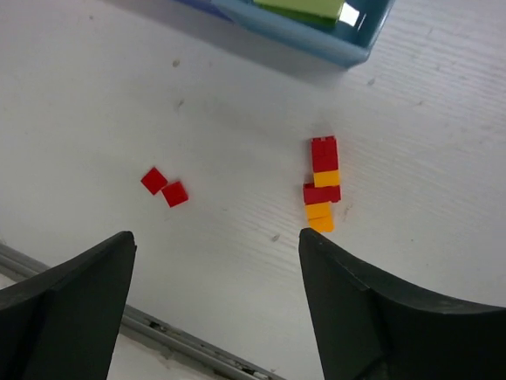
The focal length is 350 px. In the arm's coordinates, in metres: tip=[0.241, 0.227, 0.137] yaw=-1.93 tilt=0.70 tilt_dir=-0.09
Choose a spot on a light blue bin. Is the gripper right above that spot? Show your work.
Light blue bin: at (345, 45)
Spot straight below the gripper: (254, 190)
Offset right in the image ≈ 0.052 m
Offset up in the image ≈ 0.080 m
Image right, in the arm's axes = (cos(yaw), sin(yaw)) = (cos(-1.93), sin(-1.93)) = (-0.352, -0.936)
Image up, in the arm's axes = (-sin(yaw), cos(yaw)) = (0.936, -0.352)
Move = offset right × image right + offset up × image up = 0.052 × (-0.352, -0.936) + 0.080 × (0.936, -0.352) = (0.057, -0.077) m
Target = tip + move = (0.241, 0.227) + (0.057, -0.077) = (0.298, 0.150) m
Distance to move = √(0.057² + (-0.077)²) = 0.096 m
Lined up (within 0.02 m)? 0.096 ≥ 0.02, so no
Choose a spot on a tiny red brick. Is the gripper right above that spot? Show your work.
Tiny red brick: at (175, 194)
Spot straight below the gripper: (254, 190)
Offset right in the image ≈ -0.060 m
Offset up in the image ≈ -0.004 m
Image right, in the arm's axes = (cos(yaw), sin(yaw)) = (cos(-1.93), sin(-1.93)) = (-0.352, -0.936)
Image up, in the arm's axes = (-sin(yaw), cos(yaw)) = (0.936, -0.352)
Move = offset right × image right + offset up × image up = -0.060 × (-0.352, -0.936) + (-0.004) × (0.936, -0.352) = (0.017, 0.058) m
Target = tip + move = (0.241, 0.227) + (0.017, 0.058) = (0.258, 0.285) m
Distance to move = √(0.017² + 0.058²) = 0.060 m
Lined up (within 0.02 m)? 0.060 ≥ 0.02, so no
